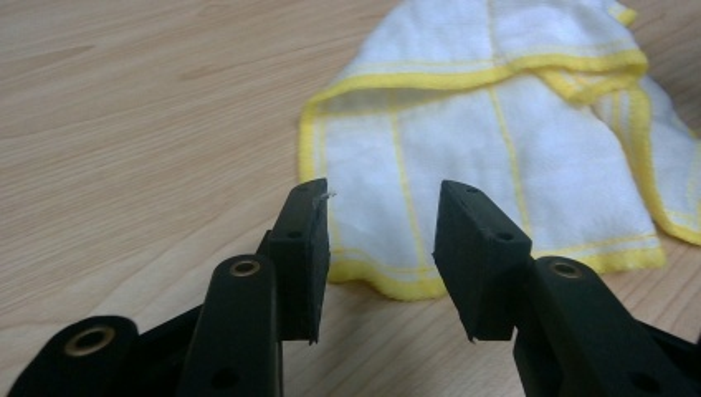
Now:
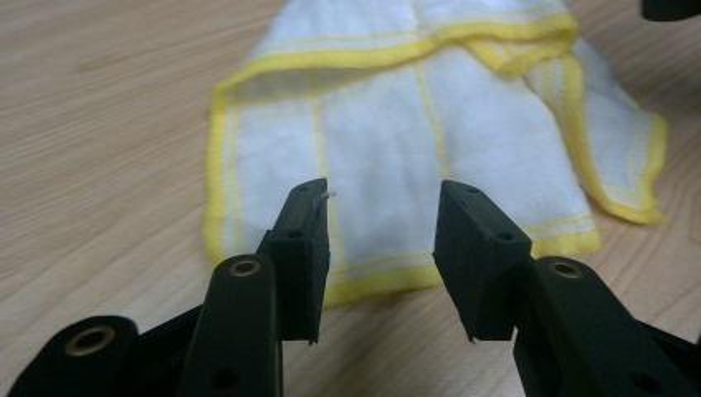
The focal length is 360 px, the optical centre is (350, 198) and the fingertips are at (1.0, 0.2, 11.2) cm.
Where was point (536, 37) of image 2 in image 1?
[605, 69]
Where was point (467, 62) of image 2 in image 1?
[539, 89]
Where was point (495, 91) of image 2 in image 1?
[565, 117]
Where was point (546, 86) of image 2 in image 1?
[613, 115]
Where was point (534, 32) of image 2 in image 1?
[604, 65]
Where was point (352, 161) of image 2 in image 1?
[431, 172]
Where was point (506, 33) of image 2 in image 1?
[577, 65]
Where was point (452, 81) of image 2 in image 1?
[525, 106]
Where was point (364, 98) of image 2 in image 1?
[441, 117]
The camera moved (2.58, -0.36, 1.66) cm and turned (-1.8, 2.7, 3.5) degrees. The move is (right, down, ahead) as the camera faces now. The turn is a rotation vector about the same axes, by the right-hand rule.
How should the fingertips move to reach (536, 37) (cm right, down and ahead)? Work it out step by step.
In image 1: (605, 69)
Lens distortion: small
Without the rotation = (605, 69) rotated by (1.8, -2.7, -3.5) degrees = (575, 46)
Disparity in x = 575 - 536 = 39 px
Pixels from centre = 575 - 350 = 225 px
Depth = (focal length * move right - pixels from centre * move ahead) / disparity = (360 * 2.58 - 225 * 1.66) / 39 = (928.8 - 373.5) / 39 = 555.3 / 39 = 14.2 cm
Right of the camera = (x - centre x) * depth / focal length = (536 - 350) * 14.2 / 360 = 7.3 cm
Down from the camera = (y - centre y) * depth / focal length = (37 - 198) * 14.2 / 360 = -6.4 cm
Offset = (right, down, depth) - fingertips = (7.3, -6.4, 14.2) - (1.0, 0.2, 11.2) = (6.3, -6.6, 3.0) cm
Between the fingers? no
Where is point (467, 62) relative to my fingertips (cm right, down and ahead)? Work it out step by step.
In image 1: (539, 89)
Lens distortion: small
Without the rotation = (539, 89) rotated by (1.8, -2.7, -3.5) degrees = (513, 68)
Disparity in x = 513 - 467 = 46 px
Pixels from centre = 513 - 350 = 163 px
Depth = (focal length * move right - pixels from centre * move ahead) / disparity = (360 * 2.58 - 163 * 1.66) / 46 = (928.8 - 270.58) / 46 = 658.22 / 46 = 14.3 cm
Right of the camera = (x - centre x) * depth / focal length = (467 - 350) * 14.3 / 360 = 4.6 cm
Down from the camera = (y - centre y) * depth / focal length = (62 - 198) * 14.3 / 360 = -5.4 cm
Offset = (right, down, depth) - fingertips = (4.6, -5.4, 14.3) - (1.0, 0.2, 11.2) = (3.6, -5.6, 3.1) cm
Between the fingers? no
